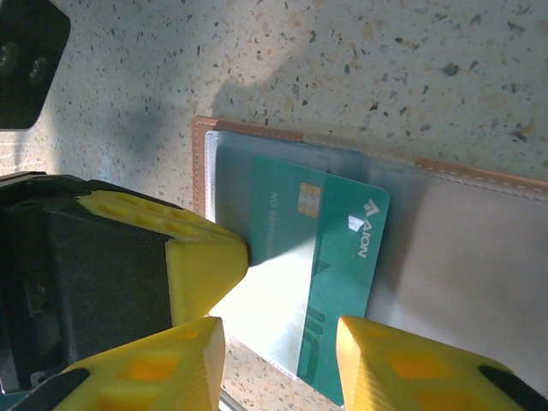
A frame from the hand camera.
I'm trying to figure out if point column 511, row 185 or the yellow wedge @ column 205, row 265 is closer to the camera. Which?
point column 511, row 185
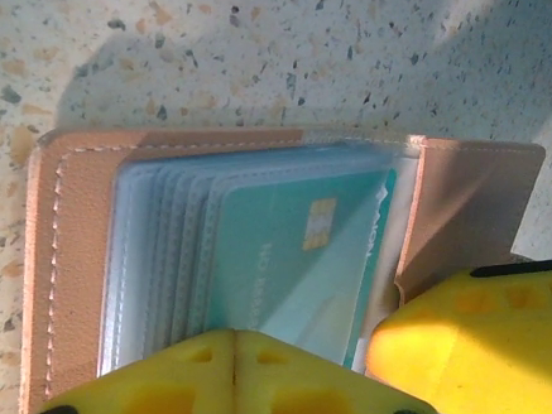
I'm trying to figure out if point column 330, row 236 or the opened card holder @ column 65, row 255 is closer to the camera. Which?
the opened card holder @ column 65, row 255
